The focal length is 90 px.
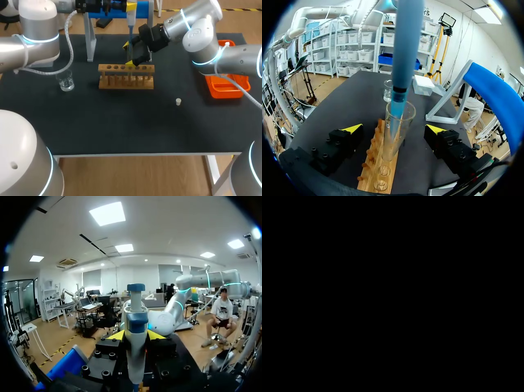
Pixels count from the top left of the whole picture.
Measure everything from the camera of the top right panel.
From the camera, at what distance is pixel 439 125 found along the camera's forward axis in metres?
0.302

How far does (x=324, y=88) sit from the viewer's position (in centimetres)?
159.2

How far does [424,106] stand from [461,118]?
173.6 cm

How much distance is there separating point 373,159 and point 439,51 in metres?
2.396

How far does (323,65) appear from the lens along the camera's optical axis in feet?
6.321

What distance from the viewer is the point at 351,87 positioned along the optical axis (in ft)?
1.431

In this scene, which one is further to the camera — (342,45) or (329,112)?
(342,45)

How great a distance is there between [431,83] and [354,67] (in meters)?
2.042

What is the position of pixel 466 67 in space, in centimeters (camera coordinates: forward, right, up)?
(18.5, 21.5, 8.3)

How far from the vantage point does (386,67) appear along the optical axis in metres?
2.053

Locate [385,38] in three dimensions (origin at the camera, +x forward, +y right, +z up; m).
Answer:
(1.444, -0.185, 1.130)

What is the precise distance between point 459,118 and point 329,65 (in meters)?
3.307

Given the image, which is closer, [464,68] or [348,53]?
[464,68]

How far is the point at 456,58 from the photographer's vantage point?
5.730 ft

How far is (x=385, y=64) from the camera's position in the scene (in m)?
1.686

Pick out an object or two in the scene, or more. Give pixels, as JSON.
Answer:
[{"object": "tube", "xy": [398, 127]}]

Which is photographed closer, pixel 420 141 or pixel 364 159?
pixel 364 159

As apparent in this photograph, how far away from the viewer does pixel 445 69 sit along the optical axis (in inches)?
80.84
